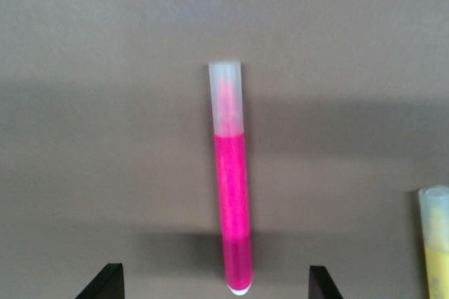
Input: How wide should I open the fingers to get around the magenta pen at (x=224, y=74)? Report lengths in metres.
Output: 0.015 metres
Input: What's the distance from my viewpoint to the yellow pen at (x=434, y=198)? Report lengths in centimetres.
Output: 17.0 centimetres
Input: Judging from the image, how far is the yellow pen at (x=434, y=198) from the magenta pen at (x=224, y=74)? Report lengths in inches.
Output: 5.1 inches
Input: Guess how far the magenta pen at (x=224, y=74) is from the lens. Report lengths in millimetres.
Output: 156 millimetres
